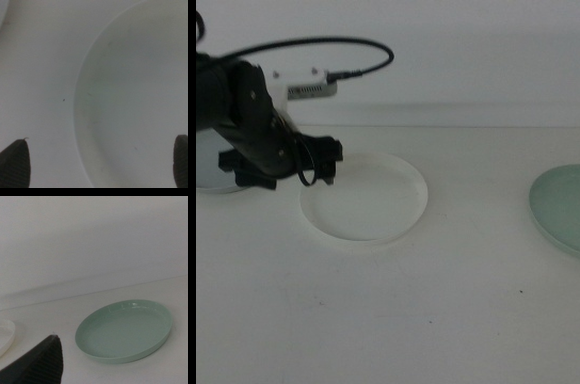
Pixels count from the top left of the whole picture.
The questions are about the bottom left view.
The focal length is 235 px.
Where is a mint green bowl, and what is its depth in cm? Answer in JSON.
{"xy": [123, 330], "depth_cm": 45.6}
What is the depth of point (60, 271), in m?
0.630
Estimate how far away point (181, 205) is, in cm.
55.5
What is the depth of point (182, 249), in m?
0.602
